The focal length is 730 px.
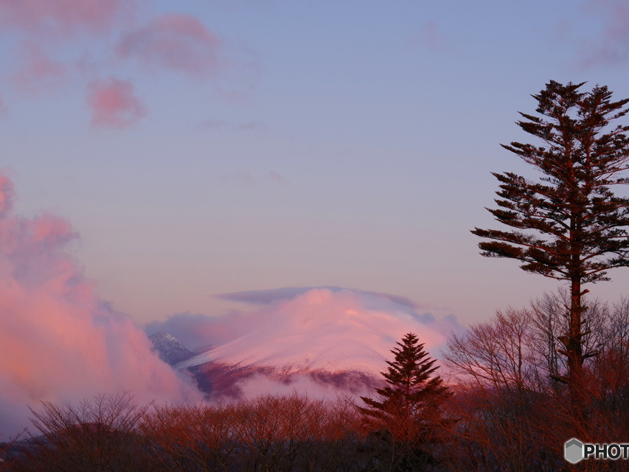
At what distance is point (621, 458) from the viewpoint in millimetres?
28579

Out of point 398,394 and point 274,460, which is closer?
point 274,460

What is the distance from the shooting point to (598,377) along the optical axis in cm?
3971

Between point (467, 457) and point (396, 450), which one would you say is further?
point (396, 450)

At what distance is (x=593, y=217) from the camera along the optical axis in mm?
42521

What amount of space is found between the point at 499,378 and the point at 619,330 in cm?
1248

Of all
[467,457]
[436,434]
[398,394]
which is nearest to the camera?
[467,457]

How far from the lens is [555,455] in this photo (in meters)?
38.8

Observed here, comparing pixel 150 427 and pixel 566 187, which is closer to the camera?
pixel 566 187

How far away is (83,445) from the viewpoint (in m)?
43.4

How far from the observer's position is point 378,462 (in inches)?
2101

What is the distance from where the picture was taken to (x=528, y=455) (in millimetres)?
37534

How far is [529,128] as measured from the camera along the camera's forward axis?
45029 mm

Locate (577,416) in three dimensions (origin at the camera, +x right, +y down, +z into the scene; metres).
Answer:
(13.21, 9.08, 36.65)

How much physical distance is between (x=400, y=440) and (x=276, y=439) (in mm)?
10293

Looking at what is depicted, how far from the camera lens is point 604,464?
2900 cm

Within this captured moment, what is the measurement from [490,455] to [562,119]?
2316cm

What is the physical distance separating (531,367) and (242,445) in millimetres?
22284

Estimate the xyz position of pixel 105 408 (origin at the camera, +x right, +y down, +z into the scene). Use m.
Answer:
(-14.01, 11.57, 48.79)

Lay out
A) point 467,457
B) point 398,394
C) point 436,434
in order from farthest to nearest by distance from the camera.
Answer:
point 398,394 → point 436,434 → point 467,457

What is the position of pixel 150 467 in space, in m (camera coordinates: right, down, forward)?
(-10.03, 14.15, 44.49)

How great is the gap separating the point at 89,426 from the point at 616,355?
1300 inches

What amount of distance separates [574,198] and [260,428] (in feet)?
79.6
